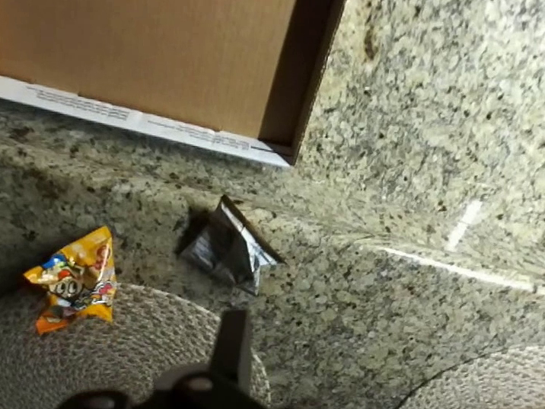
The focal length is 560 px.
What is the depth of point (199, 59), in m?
0.568
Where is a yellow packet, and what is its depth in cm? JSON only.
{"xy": [78, 279], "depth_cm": 56.5}
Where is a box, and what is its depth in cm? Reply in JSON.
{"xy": [186, 71], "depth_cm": 57.5}
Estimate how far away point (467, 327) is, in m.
0.662
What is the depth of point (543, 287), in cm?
63.4
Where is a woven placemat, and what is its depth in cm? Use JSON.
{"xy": [27, 368], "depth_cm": 68.8}
